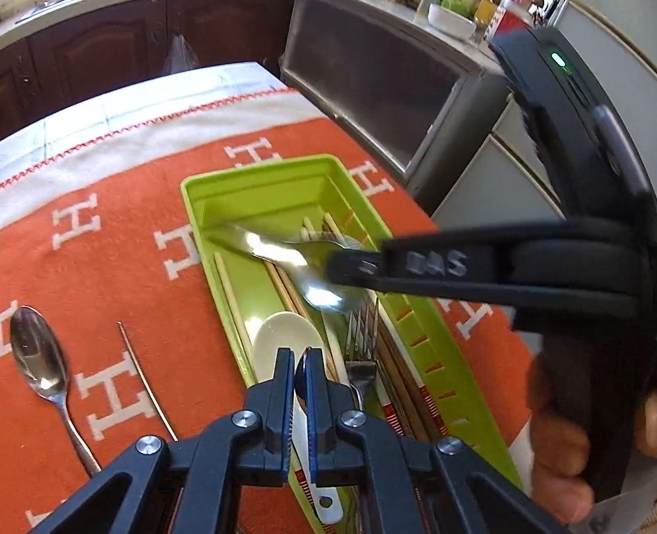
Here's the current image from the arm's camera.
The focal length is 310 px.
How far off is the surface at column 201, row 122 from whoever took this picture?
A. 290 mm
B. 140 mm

A

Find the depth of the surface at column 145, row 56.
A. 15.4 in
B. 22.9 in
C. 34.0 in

B

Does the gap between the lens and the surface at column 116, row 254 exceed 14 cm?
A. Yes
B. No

A

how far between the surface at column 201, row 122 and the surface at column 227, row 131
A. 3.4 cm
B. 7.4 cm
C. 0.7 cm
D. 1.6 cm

A

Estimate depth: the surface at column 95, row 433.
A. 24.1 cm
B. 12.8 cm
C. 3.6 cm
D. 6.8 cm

B

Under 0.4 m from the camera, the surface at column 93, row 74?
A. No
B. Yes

A

